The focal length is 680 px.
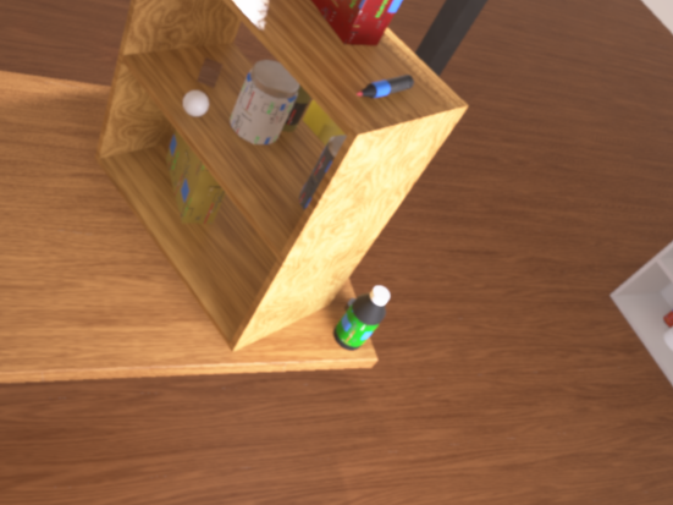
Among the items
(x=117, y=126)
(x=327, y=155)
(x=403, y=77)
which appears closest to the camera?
(x=403, y=77)

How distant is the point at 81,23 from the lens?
258.4 centimetres

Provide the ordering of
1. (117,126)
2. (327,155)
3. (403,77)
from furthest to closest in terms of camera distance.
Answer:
1. (117,126)
2. (327,155)
3. (403,77)

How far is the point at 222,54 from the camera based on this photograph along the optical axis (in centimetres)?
121.0

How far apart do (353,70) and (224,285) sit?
1.559 feet

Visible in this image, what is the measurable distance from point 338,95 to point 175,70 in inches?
16.31

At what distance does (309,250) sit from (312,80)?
259mm

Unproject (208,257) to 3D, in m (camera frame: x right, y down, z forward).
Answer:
(-0.230, 0.009, 1.213)

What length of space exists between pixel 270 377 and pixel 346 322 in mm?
798

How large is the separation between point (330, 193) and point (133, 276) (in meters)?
0.44

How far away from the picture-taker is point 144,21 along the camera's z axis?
1068 mm

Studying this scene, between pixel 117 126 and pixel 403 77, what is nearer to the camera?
pixel 403 77

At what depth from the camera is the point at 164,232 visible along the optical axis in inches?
47.50

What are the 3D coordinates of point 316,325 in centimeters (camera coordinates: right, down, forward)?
(-3.6, 13.2, 123.5)

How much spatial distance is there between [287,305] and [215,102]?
0.35 m

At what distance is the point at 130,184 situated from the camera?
1.25 metres

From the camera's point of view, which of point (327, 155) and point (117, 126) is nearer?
point (327, 155)

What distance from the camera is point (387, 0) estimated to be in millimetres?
891

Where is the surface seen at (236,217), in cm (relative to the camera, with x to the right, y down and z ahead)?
(-19.3, -6.8, 130.6)

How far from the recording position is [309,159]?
112.1cm

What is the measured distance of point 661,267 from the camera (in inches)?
105.78

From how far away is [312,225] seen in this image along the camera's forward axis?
3.017ft
